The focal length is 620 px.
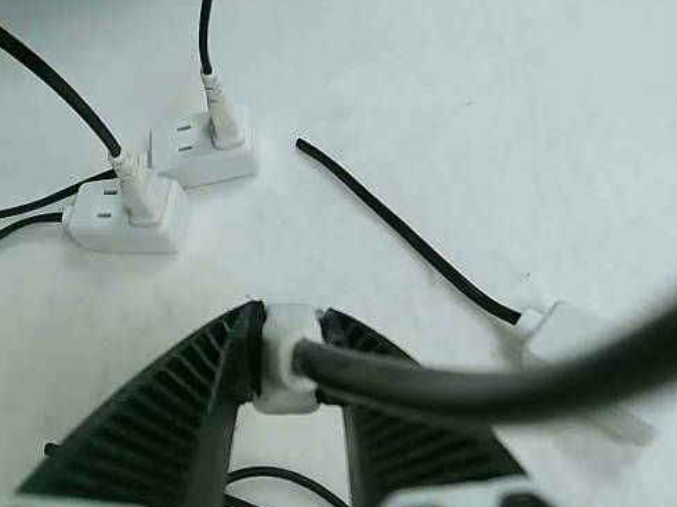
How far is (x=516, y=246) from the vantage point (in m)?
0.257

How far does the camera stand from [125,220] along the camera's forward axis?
26.4 cm

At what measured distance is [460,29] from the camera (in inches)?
12.22

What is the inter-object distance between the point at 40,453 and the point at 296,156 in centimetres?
16.3

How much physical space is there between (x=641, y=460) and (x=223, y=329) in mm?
164

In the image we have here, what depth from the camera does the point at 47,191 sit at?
30.1 centimetres

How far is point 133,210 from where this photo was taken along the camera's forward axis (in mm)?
256

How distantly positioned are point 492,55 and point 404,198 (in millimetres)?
89

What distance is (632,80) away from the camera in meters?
0.284

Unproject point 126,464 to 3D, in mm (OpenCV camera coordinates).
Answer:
(-29, 29, 87)

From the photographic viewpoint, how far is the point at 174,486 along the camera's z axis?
85 mm

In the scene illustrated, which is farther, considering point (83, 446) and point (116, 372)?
point (116, 372)

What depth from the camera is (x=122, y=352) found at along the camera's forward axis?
0.850ft

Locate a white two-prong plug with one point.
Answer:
(285,336)

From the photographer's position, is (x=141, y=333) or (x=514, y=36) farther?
(x=514, y=36)

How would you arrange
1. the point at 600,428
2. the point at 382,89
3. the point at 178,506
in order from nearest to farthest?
the point at 178,506 < the point at 600,428 < the point at 382,89

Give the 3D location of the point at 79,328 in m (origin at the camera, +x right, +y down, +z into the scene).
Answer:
(-0.111, 0.032, 0.267)

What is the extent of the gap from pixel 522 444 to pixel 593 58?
0.592 feet
